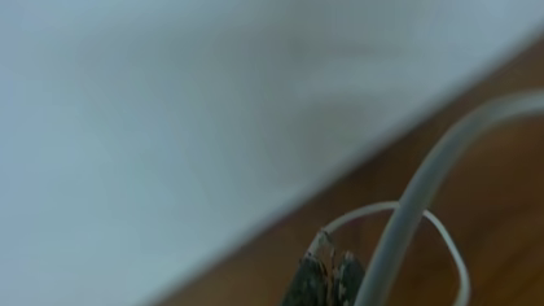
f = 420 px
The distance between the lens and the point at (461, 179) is 32cm.
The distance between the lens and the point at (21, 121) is 19cm.
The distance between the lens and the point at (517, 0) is 32cm.
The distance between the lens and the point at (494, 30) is 33cm.
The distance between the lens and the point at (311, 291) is 8cm.
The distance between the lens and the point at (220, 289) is 34cm.
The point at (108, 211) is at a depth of 26cm.
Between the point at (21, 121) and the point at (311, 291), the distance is 17cm.
